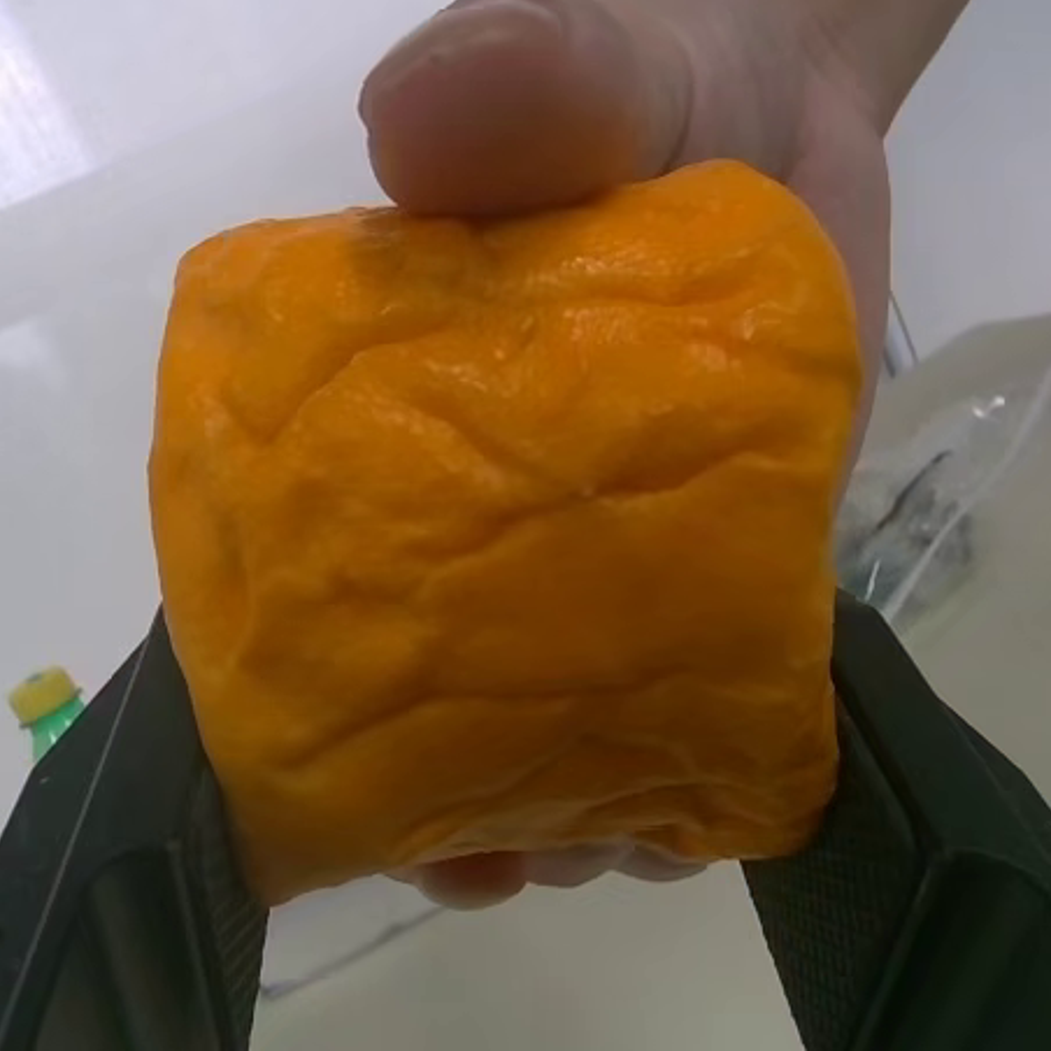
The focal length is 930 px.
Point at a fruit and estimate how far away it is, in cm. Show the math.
Location: (494, 480)
Edge pixels: (159, 563), (832, 500)
Span in pixels = sqrt((832 - 159)**2 + (563 - 500)**2) = 676 px
Actual span ~ 4.9 cm
Depth = focal length * actual span / span in pixels = 930 * 4.9 / 676 = 6.7 cm
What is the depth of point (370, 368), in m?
0.066
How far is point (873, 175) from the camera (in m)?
0.150
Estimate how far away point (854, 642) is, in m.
0.079
